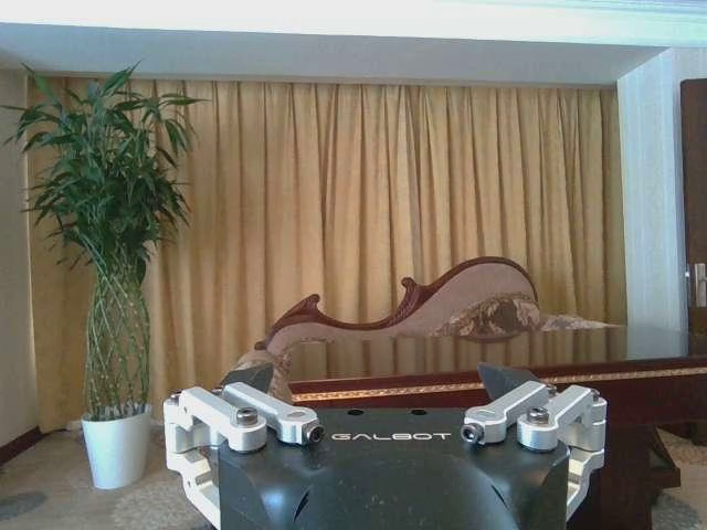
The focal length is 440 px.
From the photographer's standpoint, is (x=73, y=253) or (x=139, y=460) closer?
(x=139, y=460)

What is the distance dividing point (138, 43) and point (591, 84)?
3.132m

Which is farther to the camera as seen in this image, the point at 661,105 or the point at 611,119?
the point at 611,119

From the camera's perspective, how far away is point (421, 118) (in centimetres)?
319.5

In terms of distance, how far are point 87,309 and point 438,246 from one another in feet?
8.006

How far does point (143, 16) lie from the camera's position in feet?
7.008

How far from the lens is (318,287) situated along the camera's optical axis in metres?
3.012

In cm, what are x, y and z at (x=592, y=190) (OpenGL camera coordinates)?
(183.4, 62.0, -335.7)

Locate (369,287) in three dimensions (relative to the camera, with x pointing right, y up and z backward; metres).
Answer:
(0.096, -0.123, -3.107)

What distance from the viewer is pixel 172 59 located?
254.6 cm

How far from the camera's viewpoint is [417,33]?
231.3 cm

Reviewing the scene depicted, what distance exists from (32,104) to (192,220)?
1.211 metres

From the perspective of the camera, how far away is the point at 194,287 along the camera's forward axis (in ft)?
9.625

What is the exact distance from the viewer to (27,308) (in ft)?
9.021

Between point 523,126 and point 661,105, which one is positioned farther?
point 523,126

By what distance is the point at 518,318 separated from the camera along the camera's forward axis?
2360 mm

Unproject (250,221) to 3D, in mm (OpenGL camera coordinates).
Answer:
(-728, 338, -2997)

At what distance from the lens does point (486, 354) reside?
1082mm

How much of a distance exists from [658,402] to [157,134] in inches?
120.40

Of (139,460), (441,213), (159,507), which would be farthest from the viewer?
(441,213)

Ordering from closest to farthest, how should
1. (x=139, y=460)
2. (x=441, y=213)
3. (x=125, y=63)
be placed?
1. (x=139, y=460)
2. (x=125, y=63)
3. (x=441, y=213)

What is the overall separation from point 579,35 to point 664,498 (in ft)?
7.855

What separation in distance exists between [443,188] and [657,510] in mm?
2210
